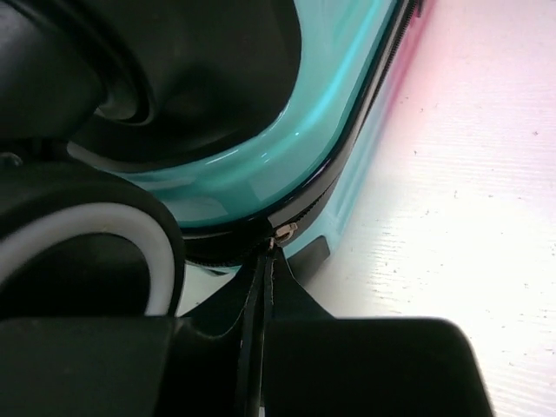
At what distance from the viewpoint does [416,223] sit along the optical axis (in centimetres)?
24.6

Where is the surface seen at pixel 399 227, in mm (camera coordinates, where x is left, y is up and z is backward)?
(-86, -12, -248)

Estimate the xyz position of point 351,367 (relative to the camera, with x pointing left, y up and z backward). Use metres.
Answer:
(-0.006, -0.014, -0.030)

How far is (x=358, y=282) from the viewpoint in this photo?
0.788 ft

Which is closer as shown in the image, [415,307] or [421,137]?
[415,307]

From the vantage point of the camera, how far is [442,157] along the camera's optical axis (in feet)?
0.864

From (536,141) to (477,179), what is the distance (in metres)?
0.052

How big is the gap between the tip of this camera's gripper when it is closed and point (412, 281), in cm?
12.8

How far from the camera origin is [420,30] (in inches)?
12.74

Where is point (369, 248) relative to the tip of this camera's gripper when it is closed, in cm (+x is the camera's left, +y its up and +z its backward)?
(-7.0, -0.7, -9.9)

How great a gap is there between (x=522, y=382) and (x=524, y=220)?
0.101m

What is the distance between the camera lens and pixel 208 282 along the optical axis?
26.9 cm

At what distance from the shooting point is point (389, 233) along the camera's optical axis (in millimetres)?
248

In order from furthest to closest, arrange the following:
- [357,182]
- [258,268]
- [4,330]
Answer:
[357,182], [258,268], [4,330]

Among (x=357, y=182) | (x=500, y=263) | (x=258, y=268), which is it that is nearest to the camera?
(x=258, y=268)

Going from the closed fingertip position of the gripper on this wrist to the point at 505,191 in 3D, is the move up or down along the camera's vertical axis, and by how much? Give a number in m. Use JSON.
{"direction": "up", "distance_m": 0.033}

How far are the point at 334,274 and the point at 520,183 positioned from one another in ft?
0.475

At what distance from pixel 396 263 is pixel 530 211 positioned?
0.095 m

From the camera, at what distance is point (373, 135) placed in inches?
11.19

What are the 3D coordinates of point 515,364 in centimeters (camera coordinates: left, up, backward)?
(-13.7, -8.9, -19.7)

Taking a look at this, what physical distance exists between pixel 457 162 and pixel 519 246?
7.4 centimetres

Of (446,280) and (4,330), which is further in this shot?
(446,280)

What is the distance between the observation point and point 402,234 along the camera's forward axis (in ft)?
0.805

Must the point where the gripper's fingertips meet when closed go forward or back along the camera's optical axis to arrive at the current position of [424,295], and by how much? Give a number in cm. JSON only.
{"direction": "forward", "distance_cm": 7.6}

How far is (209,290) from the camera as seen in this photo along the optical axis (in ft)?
0.872

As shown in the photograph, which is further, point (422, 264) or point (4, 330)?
point (422, 264)

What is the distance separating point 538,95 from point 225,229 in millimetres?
276
